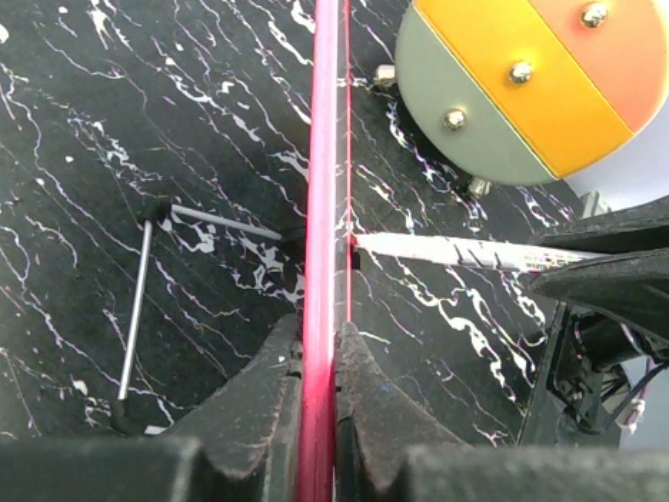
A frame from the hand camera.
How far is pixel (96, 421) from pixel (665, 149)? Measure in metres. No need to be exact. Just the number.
0.78
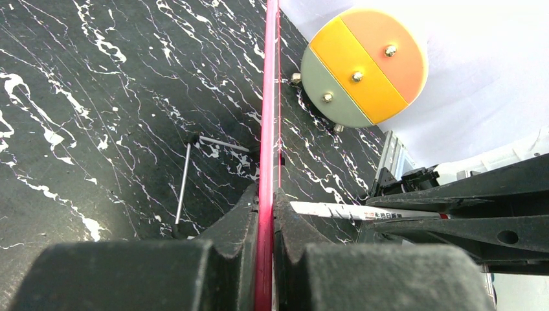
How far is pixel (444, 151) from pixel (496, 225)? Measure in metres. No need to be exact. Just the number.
0.80
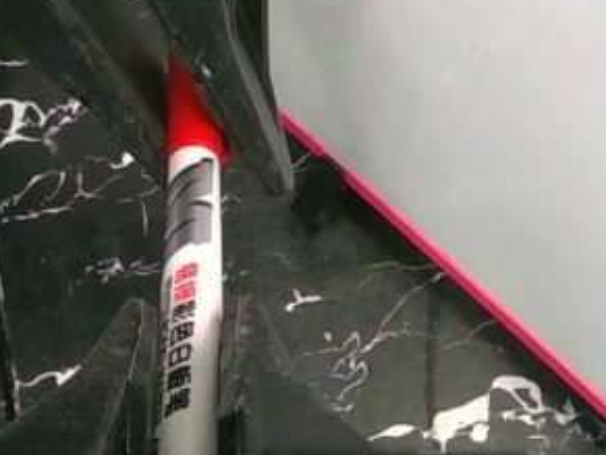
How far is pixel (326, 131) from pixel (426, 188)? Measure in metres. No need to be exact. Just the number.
0.05
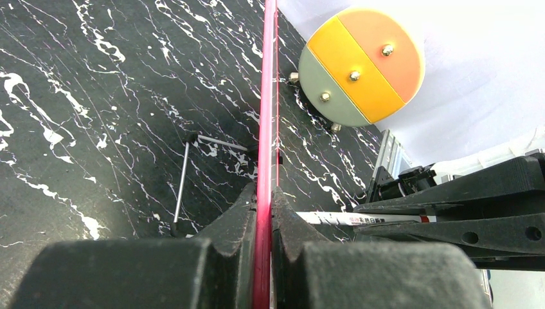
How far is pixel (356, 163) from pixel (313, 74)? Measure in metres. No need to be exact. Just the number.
0.24
